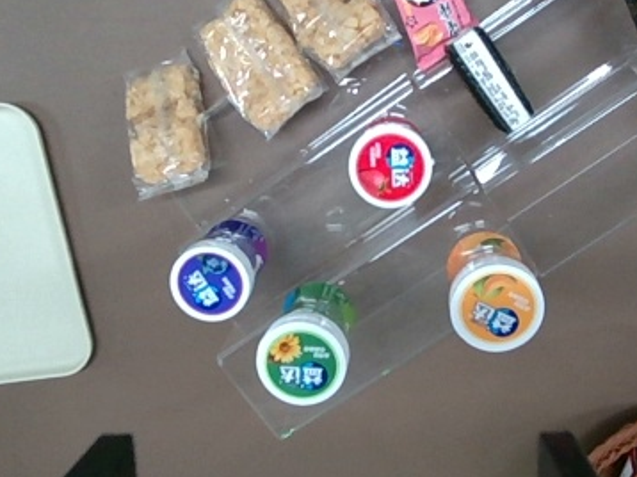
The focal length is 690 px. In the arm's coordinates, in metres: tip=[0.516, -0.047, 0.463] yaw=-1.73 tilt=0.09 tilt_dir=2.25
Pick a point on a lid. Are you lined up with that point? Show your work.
Lid: at (301, 353)
Spot straight below the gripper: (402, 194)
Gap right in the image ~ -0.058 m
Gap up in the image ~ -0.085 m
Image right, in the arm's axes = (cos(yaw), sin(yaw)) = (cos(-1.73), sin(-1.73)) = (-0.159, -0.987)
Image up, in the arm's axes = (-sin(yaw), cos(yaw)) = (0.987, -0.159)
Move = gap right * image right + gap up * image up = -0.058 * (-0.159, -0.987) + (-0.085) * (0.987, -0.159) = (-0.075, 0.071) m
New position = tip + move = (0.516, -0.047) + (-0.075, 0.071) = (0.441, 0.024) m
Length of the move = sqrt((-0.075)**2 + 0.071**2) = 0.103 m
Lined up (within 0.02 m)? 0.103 >= 0.02, so no
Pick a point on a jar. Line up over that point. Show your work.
Jar: at (495, 292)
Spot straight below the gripper: (402, 194)
Gap right in the image ~ 0.057 m
Gap up in the image ~ -0.047 m
Image right, in the arm's axes = (cos(yaw), sin(yaw)) = (cos(-1.73), sin(-1.73)) = (-0.159, -0.987)
Image up, in the arm's axes = (-sin(yaw), cos(yaw)) = (0.987, -0.159)
Move = gap right * image right + gap up * image up = 0.057 * (-0.159, -0.987) + (-0.047) * (0.987, -0.159) = (-0.055, -0.049) m
New position = tip + move = (0.516, -0.047) + (-0.055, -0.049) = (0.461, -0.096) m
Length of the move = sqrt((-0.055)**2 + (-0.049)**2) = 0.074 m
Lined up already (within 0.02 m)? 0.074 >= 0.02, so no
